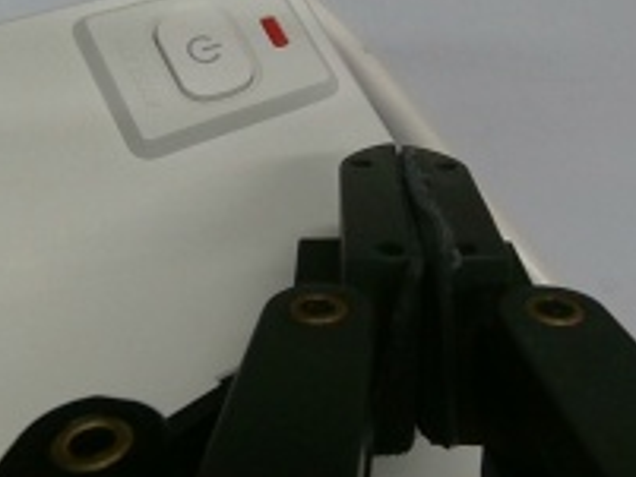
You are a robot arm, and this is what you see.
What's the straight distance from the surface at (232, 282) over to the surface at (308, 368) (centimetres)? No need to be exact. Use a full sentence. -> Between the surface at (232, 282) and the surface at (308, 368), the distance is 4 centimetres.
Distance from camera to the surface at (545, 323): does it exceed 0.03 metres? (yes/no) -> yes
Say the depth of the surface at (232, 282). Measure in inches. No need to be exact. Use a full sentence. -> From the viewpoint of this photo, the surface at (232, 282) is 4 inches away.
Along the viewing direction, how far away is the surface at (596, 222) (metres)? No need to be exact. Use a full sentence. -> From where the picture was taken, the surface at (596, 222) is about 0.16 metres away.
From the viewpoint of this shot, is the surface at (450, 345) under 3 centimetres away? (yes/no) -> no
